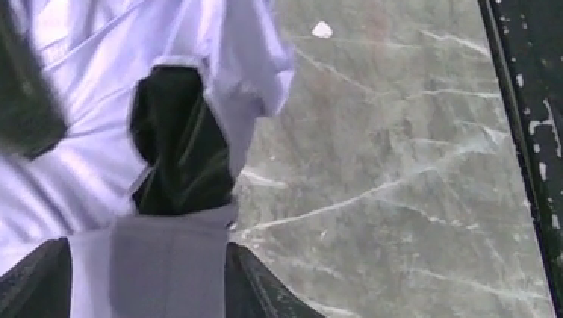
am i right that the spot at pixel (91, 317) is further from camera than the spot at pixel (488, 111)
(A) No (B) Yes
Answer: A
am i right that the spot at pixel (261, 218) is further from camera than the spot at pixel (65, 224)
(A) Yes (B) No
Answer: A
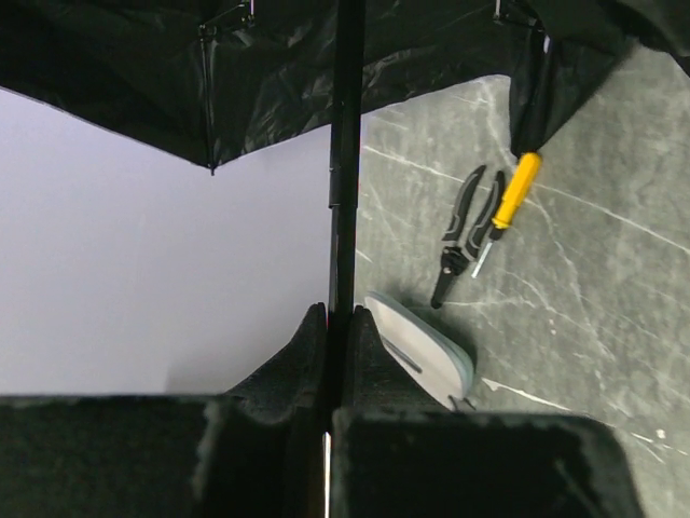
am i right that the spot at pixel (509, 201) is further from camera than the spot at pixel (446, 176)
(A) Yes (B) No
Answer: B
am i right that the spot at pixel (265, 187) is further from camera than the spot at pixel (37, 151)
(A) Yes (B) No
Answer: A
